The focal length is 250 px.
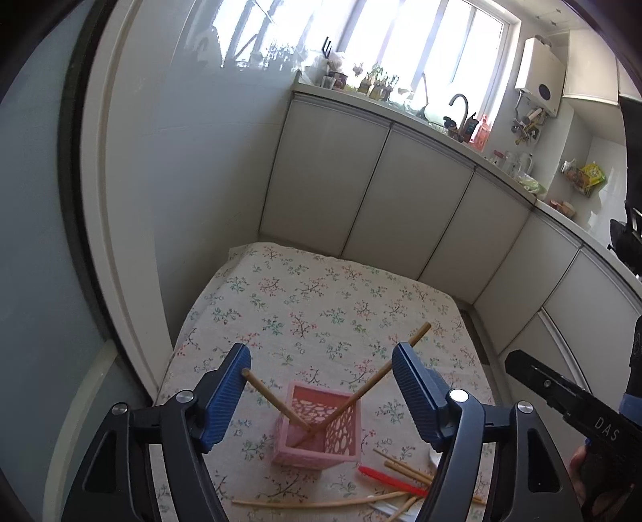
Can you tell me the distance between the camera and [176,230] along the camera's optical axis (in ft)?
1.389

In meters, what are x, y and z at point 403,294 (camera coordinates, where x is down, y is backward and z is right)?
(0.032, -0.601, 0.204)

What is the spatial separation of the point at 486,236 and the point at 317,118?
916 millimetres

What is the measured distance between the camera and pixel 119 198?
0.123m

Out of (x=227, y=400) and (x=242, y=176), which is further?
(x=242, y=176)

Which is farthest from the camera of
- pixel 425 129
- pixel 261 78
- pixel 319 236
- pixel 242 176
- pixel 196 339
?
pixel 319 236

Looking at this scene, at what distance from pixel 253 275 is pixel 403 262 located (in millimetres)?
817

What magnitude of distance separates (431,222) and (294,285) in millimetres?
763

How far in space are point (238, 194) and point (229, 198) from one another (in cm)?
6.5

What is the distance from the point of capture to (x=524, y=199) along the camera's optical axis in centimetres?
83.4

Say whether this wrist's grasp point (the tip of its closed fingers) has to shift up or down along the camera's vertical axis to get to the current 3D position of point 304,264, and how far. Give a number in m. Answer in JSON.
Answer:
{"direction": "up", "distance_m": 0.075}

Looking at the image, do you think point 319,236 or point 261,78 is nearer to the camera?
point 261,78

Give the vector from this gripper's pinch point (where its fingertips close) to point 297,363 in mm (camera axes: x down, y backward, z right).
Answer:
(92, -240, -38)

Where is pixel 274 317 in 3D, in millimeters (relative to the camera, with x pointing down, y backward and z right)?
(62, -431, -85)

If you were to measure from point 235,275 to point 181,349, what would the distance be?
198mm

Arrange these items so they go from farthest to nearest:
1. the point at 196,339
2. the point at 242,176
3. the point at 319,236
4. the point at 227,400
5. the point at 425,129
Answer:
1. the point at 319,236
2. the point at 425,129
3. the point at 242,176
4. the point at 196,339
5. the point at 227,400

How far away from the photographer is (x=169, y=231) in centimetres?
39.9

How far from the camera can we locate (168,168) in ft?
1.053

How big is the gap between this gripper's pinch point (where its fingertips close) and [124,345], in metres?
0.186

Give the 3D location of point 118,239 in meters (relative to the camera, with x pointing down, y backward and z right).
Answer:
(-0.032, -0.137, -0.153)

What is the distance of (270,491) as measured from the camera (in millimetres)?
206

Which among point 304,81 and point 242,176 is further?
point 304,81

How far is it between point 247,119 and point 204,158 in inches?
7.90

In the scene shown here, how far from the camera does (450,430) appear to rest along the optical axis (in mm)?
60

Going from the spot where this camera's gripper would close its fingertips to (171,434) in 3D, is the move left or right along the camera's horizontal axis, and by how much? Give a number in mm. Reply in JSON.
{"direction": "left", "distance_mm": 44}

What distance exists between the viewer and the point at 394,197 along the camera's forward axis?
3.112 ft

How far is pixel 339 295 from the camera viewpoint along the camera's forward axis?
53.0cm
